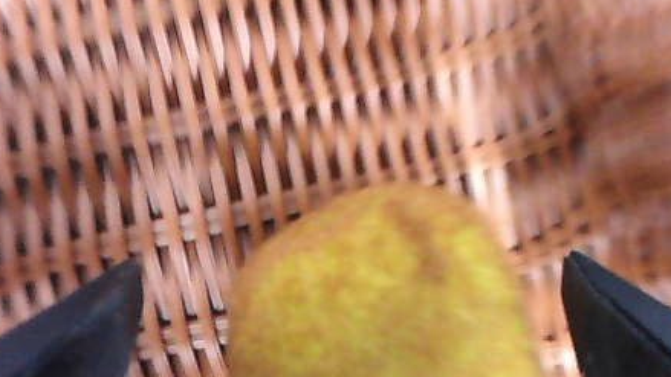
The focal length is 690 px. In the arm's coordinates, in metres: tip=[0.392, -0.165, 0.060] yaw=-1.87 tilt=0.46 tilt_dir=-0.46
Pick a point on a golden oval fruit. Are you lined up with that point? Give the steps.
Golden oval fruit: at (390, 338)
Where the gripper would land: (361, 275)
Gap right in the picture ≈ 0.003 m
Gap up in the picture ≈ -0.005 m
Picture right, in the arm's axes = (cos(yaw), sin(yaw)) = (cos(-1.87), sin(-1.87)) = (-0.295, -0.956)
Picture up, in the arm's axes = (-sin(yaw), cos(yaw)) = (0.956, -0.295)
Move = gap right × picture right + gap up × picture up = 0.003 × (-0.295, -0.956) + (-0.005) × (0.956, -0.295) = (-0.006, -0.001) m
Goal = tip + move = (0.392, -0.165) + (-0.006, -0.001) = (0.386, -0.166) m
Length of the move = √((-0.006)² + (-0.001)²) = 0.006 m
Lined up (within 0.02 m)? 0.006 < 0.02, so yes
